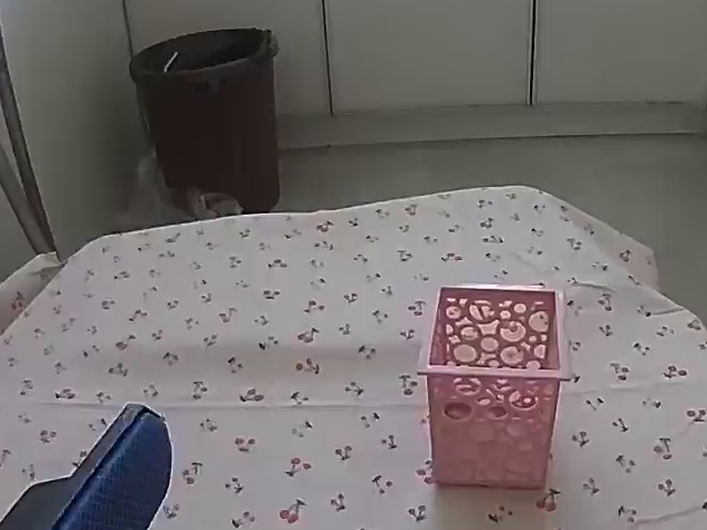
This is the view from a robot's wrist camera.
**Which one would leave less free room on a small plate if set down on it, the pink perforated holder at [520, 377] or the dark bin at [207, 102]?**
the dark bin

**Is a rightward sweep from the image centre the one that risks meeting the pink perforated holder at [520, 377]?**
yes

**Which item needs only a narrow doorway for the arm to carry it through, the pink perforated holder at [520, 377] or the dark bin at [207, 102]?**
the pink perforated holder

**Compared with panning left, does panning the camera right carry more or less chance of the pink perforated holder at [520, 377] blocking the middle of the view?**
more

